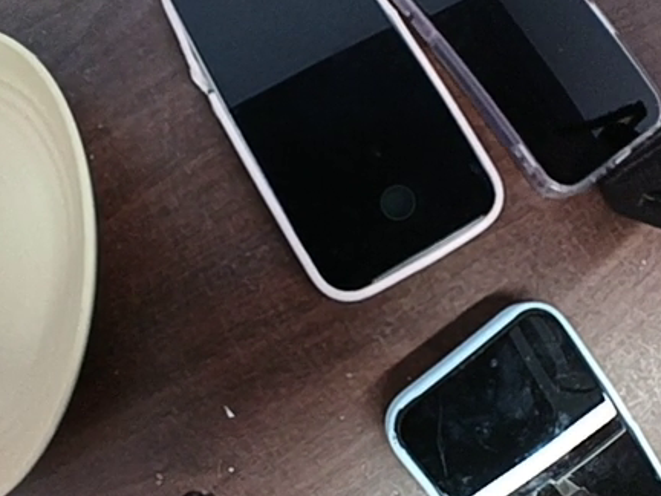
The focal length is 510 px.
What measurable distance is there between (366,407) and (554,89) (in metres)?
0.141

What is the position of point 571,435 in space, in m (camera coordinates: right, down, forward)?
(0.086, 0.068, 0.164)

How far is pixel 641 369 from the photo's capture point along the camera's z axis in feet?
0.582

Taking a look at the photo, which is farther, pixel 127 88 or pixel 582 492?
pixel 127 88

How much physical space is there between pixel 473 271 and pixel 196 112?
4.75 inches

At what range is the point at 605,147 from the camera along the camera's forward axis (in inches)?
7.09

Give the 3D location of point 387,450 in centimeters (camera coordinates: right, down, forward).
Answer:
(2.0, 7.3, 17.5)

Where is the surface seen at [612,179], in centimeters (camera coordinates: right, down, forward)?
(10.5, -2.6, 17.2)

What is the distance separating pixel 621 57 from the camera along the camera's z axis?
18.4 cm

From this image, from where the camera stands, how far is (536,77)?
18.3cm

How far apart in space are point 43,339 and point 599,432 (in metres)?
0.211

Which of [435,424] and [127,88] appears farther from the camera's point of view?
[127,88]

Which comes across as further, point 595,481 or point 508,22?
point 508,22

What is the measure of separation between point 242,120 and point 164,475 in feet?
0.435

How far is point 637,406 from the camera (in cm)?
17.6

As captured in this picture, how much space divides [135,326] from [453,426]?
0.391 feet

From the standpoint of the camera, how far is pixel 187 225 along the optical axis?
18.5cm

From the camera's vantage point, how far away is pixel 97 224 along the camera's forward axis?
0.185 m

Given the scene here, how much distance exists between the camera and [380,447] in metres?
0.175

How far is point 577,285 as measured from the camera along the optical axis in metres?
0.182

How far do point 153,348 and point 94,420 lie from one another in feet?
0.127
